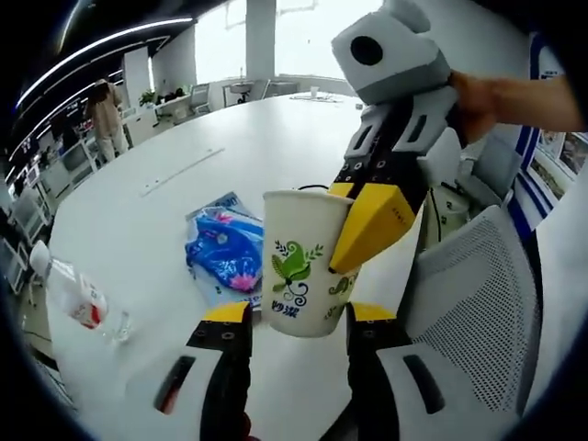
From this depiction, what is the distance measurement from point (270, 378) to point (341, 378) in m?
0.07

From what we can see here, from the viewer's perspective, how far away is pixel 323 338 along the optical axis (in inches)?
7.39

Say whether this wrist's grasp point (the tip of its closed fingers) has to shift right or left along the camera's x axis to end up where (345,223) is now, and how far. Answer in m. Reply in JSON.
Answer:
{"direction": "right", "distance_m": 0.024}

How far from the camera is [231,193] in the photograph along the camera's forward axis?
31.9cm

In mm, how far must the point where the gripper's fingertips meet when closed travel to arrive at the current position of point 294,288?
33

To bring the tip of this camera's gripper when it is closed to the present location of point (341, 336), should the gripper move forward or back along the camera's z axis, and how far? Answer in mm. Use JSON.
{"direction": "forward", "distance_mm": 64}

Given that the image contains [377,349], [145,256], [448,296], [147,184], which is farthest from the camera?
[147,184]

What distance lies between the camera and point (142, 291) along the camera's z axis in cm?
20.3

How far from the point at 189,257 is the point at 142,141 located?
10.116 feet

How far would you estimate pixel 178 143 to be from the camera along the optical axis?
0.61 m

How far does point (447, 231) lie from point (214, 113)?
2.04 meters

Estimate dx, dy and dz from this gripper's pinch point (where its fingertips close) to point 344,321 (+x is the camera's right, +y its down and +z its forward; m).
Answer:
(0.056, 0.070, 0.079)

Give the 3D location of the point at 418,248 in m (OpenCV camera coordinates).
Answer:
(0.211, 0.052, 0.297)

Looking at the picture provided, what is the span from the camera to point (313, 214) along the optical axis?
9.0 cm

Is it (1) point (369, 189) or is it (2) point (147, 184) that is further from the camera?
(2) point (147, 184)

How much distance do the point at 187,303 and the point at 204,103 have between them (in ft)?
10.30

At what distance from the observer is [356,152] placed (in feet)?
0.38

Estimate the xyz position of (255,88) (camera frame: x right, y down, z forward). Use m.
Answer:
(-0.399, -1.185, 1.442)

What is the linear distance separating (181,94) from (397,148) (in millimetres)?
3948

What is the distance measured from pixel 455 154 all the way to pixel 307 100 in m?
1.41

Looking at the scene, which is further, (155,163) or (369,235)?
(155,163)

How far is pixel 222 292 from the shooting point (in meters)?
0.21

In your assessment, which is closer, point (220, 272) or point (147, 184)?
point (220, 272)

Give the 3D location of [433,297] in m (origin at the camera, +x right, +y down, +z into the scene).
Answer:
(0.183, 0.107, 0.205)

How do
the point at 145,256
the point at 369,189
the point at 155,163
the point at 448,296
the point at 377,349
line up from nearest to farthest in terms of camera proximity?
the point at 377,349
the point at 369,189
the point at 448,296
the point at 145,256
the point at 155,163

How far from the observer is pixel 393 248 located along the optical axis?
284mm

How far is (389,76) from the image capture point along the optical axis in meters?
0.09
